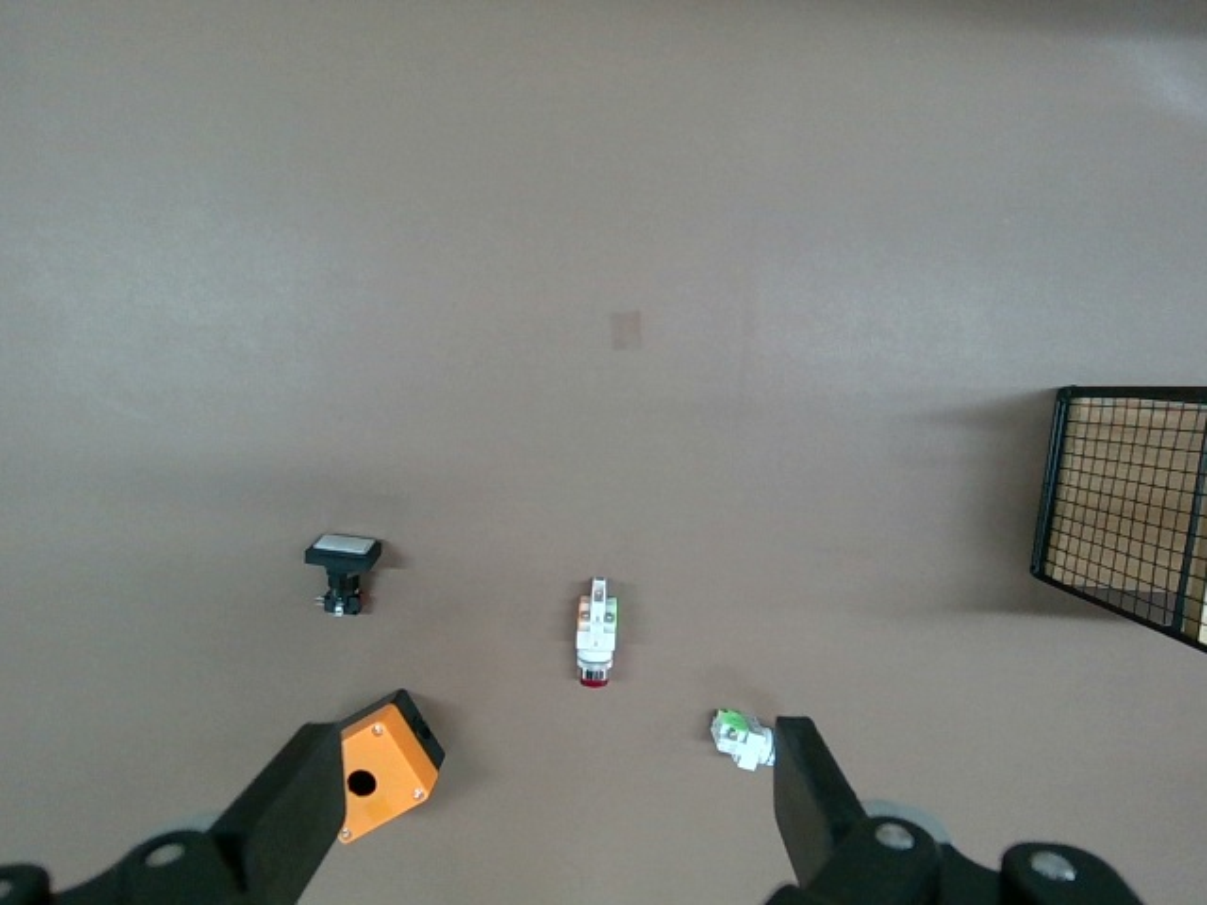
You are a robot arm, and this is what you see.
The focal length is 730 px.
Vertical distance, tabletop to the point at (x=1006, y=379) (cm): 0.0
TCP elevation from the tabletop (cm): 42.4
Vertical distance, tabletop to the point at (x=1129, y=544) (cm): 6.3
